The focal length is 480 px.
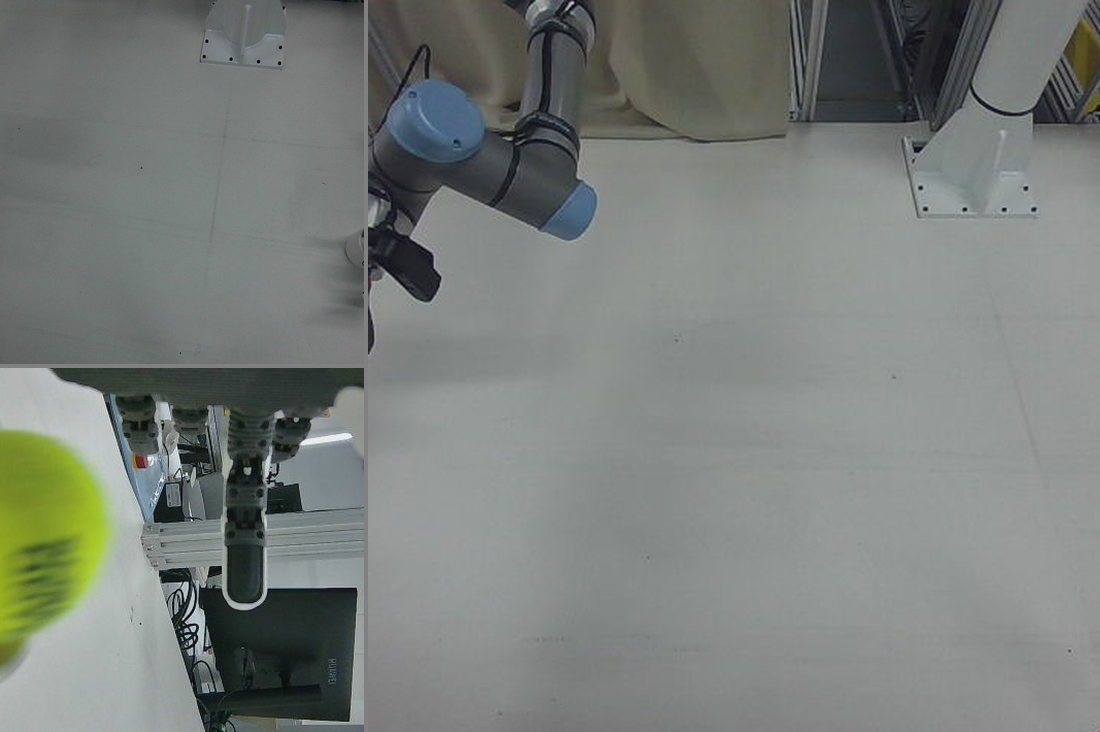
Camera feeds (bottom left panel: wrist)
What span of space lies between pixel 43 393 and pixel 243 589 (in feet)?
0.874

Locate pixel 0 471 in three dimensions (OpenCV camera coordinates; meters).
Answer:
(-0.058, -0.025, 0.151)

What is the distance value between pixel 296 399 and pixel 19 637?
121mm

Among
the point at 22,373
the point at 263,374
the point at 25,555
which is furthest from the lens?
the point at 22,373

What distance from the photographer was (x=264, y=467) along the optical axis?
211 mm

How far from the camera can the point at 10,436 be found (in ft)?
0.518

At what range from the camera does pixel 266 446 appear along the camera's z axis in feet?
0.656

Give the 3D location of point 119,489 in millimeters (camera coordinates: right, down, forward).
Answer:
(-76, -74, 578)

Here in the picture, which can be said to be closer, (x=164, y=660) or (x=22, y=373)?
(x=22, y=373)

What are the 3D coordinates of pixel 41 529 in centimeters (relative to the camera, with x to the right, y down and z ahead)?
(-4.5, -0.7, 15.4)

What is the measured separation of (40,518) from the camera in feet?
0.505

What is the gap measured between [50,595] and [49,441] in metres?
0.054

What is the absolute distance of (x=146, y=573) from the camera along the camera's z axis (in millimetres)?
674

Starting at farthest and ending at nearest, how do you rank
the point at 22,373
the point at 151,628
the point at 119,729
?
the point at 151,628 > the point at 119,729 > the point at 22,373

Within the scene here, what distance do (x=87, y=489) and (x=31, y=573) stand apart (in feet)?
0.116

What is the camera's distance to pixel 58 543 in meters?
0.158

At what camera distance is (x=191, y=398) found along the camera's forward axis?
3.96 inches

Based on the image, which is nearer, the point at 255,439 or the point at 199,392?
the point at 199,392

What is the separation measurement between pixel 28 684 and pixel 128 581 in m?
0.254

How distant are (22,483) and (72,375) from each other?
63 mm

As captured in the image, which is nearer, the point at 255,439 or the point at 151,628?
the point at 255,439

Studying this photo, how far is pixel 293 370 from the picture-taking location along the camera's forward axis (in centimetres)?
8.9

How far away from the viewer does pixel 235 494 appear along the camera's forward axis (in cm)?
21.6
